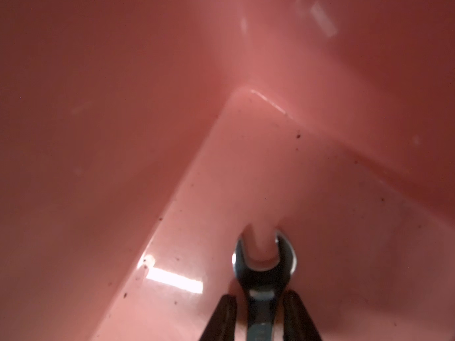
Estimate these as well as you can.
* **finger-to-wrench gap:** 1.1 cm
